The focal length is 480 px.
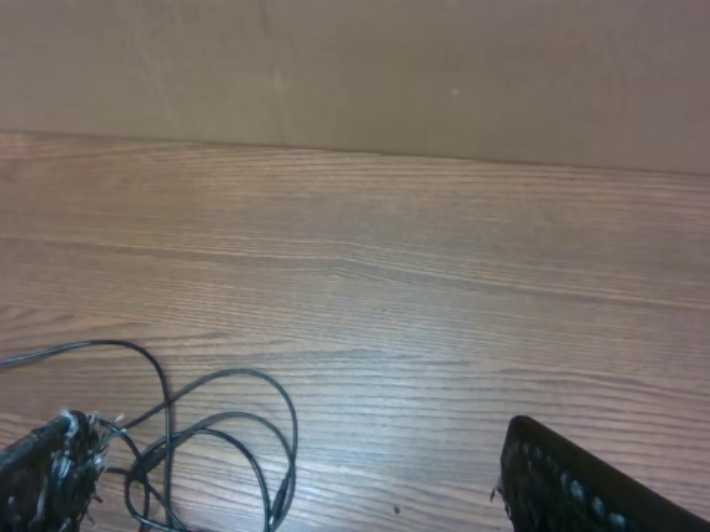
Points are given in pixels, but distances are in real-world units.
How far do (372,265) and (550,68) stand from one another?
0.268 m

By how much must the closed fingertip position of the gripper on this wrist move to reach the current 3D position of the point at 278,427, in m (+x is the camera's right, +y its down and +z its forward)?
(-0.069, 0.131, 0.391)

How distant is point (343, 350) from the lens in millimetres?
519

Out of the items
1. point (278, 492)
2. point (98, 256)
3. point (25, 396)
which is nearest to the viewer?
point (278, 492)

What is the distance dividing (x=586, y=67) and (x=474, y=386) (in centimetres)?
33.2

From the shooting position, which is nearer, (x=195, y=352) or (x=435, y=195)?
(x=195, y=352)

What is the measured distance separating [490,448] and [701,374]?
227 mm

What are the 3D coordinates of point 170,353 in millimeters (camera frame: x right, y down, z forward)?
(-204, 97, 514)

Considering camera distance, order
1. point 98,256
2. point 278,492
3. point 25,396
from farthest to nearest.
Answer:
point 98,256
point 25,396
point 278,492

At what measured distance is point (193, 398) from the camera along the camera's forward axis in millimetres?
495

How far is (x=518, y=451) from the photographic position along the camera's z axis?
9.1 cm

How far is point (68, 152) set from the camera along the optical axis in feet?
2.043

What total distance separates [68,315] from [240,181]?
0.262 m

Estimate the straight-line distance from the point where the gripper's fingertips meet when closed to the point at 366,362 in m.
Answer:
0.425

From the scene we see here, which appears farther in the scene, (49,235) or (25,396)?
(49,235)

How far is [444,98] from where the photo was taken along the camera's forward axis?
1.746 ft

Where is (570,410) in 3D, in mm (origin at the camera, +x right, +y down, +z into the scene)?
(212, 143, 498)

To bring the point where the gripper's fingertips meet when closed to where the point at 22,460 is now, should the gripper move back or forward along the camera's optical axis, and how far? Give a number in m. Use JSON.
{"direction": "back", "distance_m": 0.028}

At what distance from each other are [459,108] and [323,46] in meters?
0.167

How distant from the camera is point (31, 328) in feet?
1.712

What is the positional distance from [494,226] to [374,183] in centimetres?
15.1

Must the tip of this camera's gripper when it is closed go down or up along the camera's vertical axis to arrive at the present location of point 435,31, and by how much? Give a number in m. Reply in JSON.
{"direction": "up", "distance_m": 0.254}

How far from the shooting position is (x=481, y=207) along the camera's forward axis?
59.0 cm

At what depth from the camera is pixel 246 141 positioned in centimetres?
62.2

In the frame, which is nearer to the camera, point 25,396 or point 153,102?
point 25,396

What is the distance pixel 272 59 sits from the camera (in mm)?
498

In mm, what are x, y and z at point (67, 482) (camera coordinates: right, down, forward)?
(-47, 36, 74)
